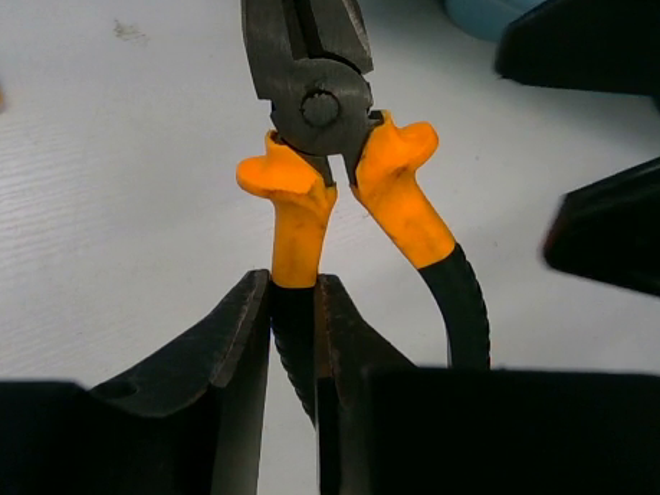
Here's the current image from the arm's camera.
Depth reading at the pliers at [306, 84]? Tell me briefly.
I'd estimate 11.1 cm.

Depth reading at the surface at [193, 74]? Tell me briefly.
I'd estimate 36.0 cm.

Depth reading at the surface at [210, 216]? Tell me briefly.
I'd estimate 35.3 cm.

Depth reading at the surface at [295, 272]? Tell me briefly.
I'd estimate 13.1 cm.

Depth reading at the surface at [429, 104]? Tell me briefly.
I'd estimate 42.9 cm.

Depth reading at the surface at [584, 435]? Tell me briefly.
I'd estimate 3.3 cm.

